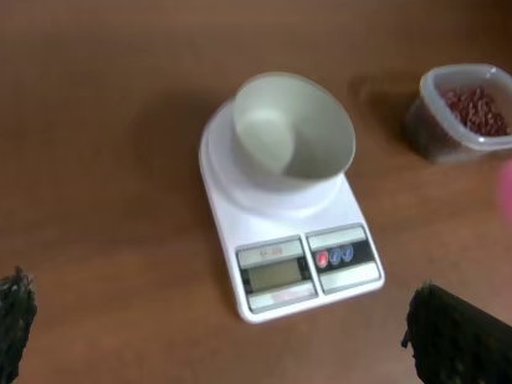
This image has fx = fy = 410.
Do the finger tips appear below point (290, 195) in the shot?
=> Yes
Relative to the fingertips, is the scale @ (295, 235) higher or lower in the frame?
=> Higher
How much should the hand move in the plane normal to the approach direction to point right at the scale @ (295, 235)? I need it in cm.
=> 6.3 cm right, 15.9 cm down
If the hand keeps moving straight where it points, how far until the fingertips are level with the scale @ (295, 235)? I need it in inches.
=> About 9.5 in
